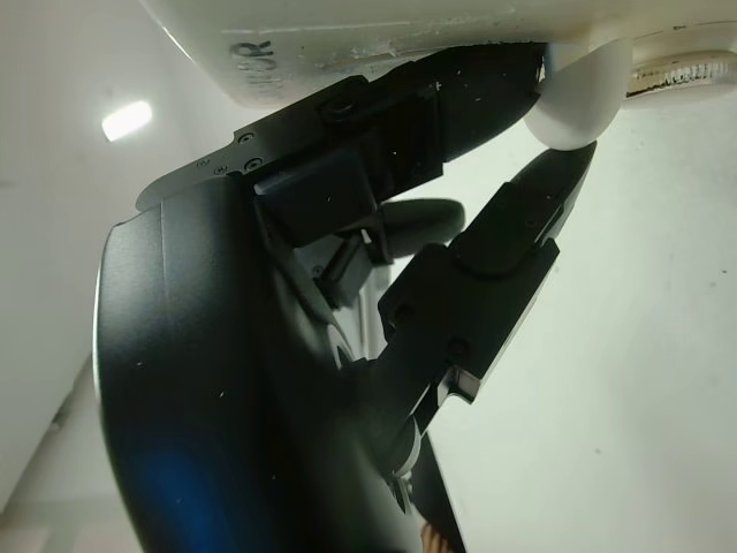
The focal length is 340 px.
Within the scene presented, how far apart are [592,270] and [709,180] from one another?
0.065 meters

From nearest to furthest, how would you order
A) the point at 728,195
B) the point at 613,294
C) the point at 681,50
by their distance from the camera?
1. the point at 681,50
2. the point at 728,195
3. the point at 613,294

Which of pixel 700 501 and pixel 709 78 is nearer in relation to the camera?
pixel 709 78

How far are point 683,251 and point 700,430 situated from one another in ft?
0.249

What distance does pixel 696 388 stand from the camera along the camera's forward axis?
0.135 m

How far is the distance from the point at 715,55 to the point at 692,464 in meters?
0.166

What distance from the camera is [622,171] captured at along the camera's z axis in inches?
5.62

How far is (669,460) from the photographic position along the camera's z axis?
0.154m

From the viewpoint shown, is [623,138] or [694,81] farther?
[623,138]

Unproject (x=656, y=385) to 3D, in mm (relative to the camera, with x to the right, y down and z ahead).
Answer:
(134, 53, 152)

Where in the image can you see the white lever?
(579, 100)

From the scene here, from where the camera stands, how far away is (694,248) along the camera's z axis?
12.4 centimetres

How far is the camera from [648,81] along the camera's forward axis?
0.075m

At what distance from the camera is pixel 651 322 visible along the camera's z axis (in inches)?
5.82

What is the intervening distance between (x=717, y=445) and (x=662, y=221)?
0.092 m

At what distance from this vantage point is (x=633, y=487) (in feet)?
0.583

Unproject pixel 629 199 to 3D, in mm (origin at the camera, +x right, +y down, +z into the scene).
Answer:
(113, -28, 143)

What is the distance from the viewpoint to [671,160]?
0.405 ft
